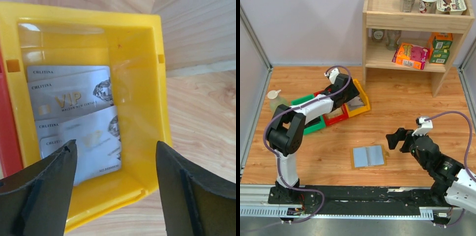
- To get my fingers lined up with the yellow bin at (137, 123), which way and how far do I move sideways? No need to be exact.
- right by 2 cm
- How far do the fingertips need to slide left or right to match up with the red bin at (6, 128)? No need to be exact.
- left by 6 cm
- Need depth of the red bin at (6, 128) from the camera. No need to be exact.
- 12 cm
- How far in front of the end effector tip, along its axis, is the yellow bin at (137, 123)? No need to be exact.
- 5 cm
